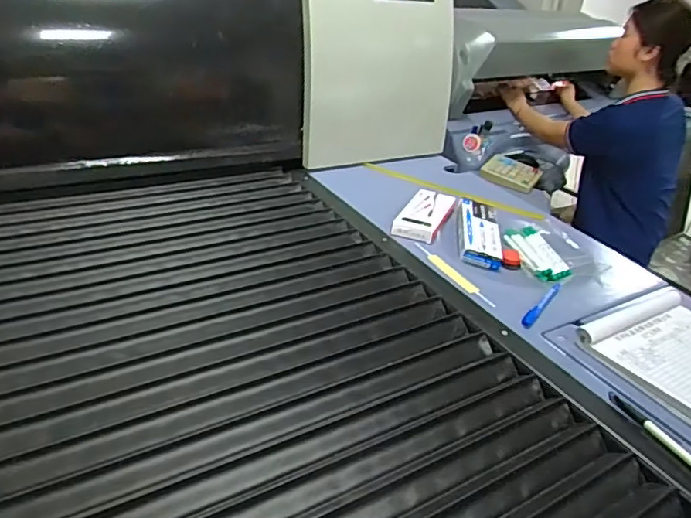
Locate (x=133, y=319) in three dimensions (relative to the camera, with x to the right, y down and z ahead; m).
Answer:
(-0.272, 0.078, 0.728)

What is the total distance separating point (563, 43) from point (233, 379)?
2.030m

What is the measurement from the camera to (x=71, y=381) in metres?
0.622

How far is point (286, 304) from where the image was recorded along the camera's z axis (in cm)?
77.0

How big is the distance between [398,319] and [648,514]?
0.365 metres

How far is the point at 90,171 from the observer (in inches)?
38.68

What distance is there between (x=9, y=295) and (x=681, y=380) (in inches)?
33.39

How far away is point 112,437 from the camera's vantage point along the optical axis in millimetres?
553

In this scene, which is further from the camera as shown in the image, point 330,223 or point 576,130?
point 576,130

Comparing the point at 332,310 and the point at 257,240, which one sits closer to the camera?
the point at 332,310

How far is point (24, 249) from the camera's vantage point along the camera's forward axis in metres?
0.855

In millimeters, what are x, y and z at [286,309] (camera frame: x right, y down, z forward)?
(-80, 69, 761)

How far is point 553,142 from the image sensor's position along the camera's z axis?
193.7 centimetres

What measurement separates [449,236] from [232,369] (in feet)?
1.604

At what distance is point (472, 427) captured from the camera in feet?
2.040

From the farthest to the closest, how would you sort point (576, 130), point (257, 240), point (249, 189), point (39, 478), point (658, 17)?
point (576, 130) > point (658, 17) > point (249, 189) > point (257, 240) > point (39, 478)

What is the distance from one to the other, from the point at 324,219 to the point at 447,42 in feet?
1.728

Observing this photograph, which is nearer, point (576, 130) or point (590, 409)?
point (590, 409)

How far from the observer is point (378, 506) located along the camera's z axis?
19.85 inches

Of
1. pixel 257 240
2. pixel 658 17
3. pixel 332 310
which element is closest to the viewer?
pixel 332 310

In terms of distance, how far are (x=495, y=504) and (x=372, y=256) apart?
454mm

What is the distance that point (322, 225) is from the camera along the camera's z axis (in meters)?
0.977

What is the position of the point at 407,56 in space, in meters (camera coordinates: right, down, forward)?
(0.135, -0.436, 1.226)
